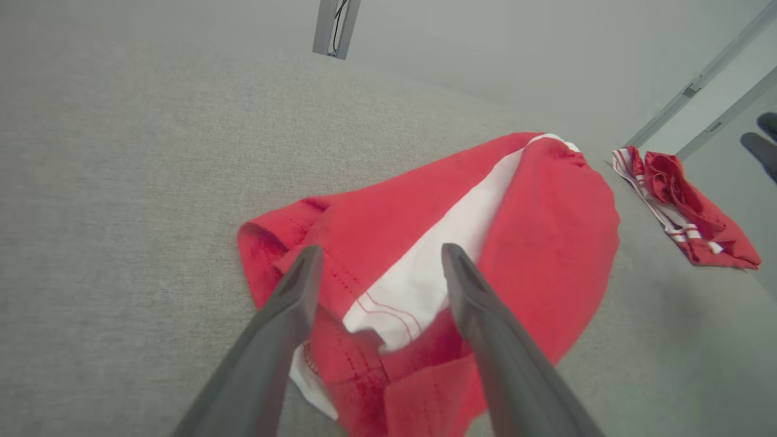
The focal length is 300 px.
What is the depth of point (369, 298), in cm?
11.7
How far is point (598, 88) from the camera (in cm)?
81.1
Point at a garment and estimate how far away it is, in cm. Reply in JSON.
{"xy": [708, 235], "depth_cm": 33.1}
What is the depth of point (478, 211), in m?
0.16
